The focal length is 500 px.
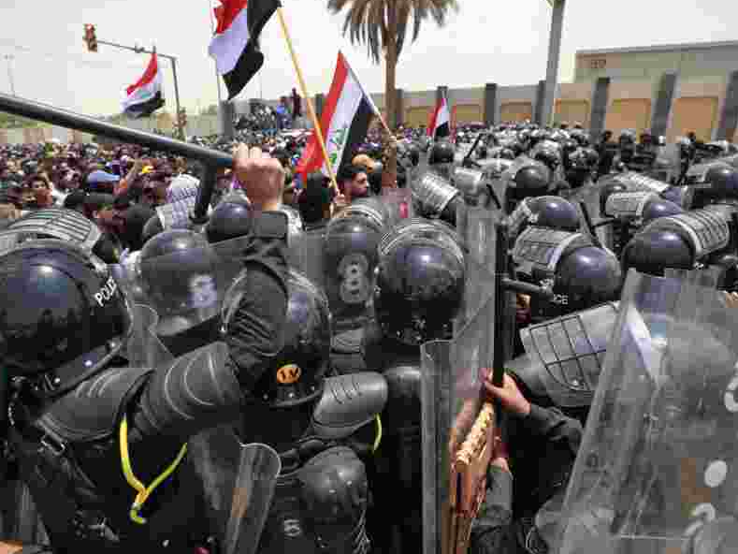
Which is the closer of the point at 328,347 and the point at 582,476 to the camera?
the point at 582,476

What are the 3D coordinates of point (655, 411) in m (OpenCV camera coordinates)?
(0.61, 0.29, 1.10)

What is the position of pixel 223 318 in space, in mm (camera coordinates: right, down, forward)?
(-638, 182, 2126)

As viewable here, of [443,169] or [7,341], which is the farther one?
[443,169]

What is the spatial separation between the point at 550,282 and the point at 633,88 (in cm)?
3911

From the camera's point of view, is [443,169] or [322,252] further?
[443,169]

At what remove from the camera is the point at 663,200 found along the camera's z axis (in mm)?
5657

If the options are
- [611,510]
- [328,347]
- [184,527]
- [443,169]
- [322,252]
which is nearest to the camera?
[611,510]

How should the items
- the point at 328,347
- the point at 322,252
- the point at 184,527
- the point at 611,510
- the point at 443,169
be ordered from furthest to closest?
the point at 443,169, the point at 322,252, the point at 328,347, the point at 184,527, the point at 611,510

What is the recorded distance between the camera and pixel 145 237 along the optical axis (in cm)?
520

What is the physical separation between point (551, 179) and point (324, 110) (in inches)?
194

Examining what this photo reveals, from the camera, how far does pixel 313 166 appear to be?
4641 millimetres

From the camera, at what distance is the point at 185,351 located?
3353 mm

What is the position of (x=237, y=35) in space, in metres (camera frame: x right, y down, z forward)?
(-0.99, -1.80, 3.66)

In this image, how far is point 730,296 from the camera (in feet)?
3.94

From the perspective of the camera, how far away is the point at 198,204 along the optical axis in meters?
2.08

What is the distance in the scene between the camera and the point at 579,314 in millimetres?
2238

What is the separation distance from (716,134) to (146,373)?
3971 cm

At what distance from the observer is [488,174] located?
8.81m

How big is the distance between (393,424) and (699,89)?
4028 cm

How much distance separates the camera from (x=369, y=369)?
2.84 metres

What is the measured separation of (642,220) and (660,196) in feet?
3.80

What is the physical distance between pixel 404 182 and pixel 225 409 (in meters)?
8.21
